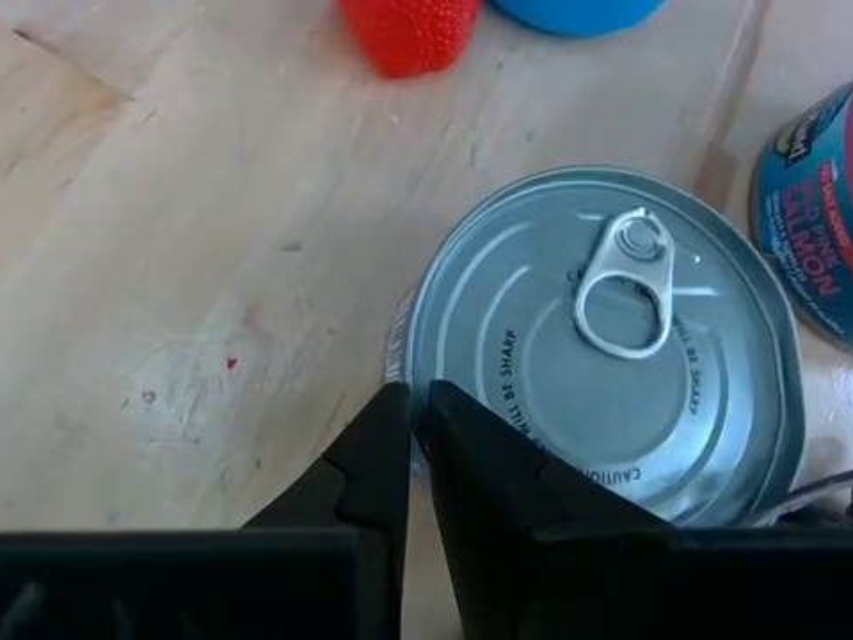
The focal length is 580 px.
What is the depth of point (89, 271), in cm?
13.5
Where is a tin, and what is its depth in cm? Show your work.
Position in the image: (596, 310)
Endpoints: (445, 242), (802, 418)
Size in the image = sqrt((802 - 445)^2 + (418 - 242)^2) = 398 px
True size ≈ 9.0 cm
Depth = focal length * true size / size in the image = 580 * 9.0 / 398 = 13.1 cm
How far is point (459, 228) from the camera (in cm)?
12.3
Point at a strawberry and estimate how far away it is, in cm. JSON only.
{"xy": [414, 32], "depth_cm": 14.1}
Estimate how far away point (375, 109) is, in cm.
15.4
